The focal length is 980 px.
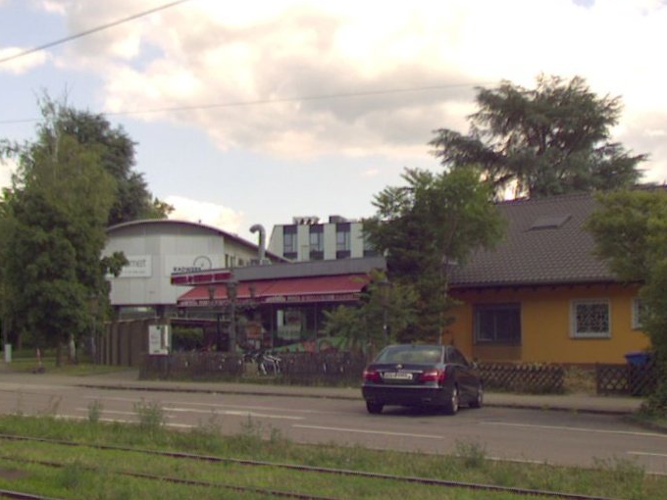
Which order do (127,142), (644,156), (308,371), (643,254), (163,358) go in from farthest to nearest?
(127,142), (644,156), (163,358), (308,371), (643,254)

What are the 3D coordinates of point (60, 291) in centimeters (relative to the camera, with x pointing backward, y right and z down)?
(-4204, -1183, 178)

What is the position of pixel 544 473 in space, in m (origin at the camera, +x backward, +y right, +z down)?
(-10.08, 2.19, 2.25)

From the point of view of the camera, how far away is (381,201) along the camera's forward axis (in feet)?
110

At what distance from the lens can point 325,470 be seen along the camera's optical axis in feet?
35.5

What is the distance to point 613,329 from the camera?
107ft

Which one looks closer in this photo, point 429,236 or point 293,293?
point 429,236

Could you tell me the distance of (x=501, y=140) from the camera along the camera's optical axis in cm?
6817

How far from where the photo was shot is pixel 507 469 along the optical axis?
1033 cm

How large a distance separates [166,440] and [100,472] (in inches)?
115

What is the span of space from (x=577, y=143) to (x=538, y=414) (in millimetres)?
42564

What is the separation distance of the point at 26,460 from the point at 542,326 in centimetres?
2510

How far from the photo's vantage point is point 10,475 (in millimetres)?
10565

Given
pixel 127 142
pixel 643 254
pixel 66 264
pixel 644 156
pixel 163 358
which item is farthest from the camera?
pixel 127 142

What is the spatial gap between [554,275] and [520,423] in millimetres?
15048

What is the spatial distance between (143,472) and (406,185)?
2411 cm

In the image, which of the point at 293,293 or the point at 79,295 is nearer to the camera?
the point at 293,293

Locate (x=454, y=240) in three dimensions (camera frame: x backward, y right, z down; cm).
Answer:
(-3404, 421, -31)

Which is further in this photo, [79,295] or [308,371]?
[79,295]

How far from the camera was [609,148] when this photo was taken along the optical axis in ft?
209

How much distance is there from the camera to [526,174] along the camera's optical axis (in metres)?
59.1

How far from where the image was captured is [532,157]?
58.8 metres

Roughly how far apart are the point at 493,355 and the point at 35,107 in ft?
91.4
